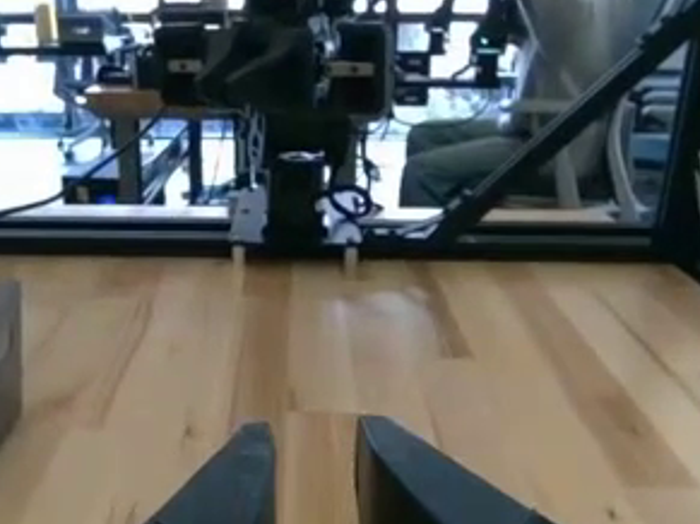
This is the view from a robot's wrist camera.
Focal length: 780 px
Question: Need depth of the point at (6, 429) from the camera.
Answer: 41.8 centimeters

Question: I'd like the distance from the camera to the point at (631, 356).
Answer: 57.8 centimeters

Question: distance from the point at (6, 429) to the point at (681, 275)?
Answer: 60.3 centimeters

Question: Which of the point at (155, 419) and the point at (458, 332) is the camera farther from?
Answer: the point at (458, 332)

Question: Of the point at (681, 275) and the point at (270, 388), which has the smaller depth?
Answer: the point at (270, 388)

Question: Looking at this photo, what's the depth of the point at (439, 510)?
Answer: 7.6 centimeters

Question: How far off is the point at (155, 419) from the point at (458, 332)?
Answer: 25.0 centimeters

